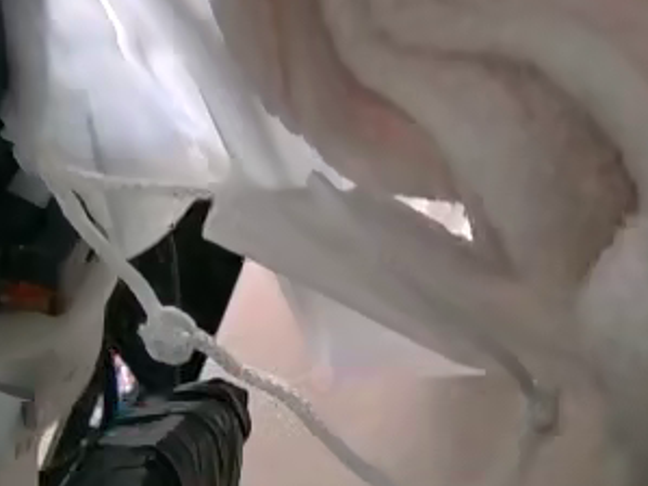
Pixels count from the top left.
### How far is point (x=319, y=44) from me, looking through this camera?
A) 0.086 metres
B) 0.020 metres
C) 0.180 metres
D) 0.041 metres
A)

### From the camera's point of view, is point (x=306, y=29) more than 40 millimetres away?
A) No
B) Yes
B)

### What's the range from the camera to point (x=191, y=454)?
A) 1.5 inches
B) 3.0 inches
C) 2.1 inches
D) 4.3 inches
B)

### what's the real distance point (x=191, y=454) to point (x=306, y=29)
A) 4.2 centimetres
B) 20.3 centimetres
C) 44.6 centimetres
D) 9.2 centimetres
A)

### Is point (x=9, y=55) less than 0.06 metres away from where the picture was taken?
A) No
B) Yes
A)

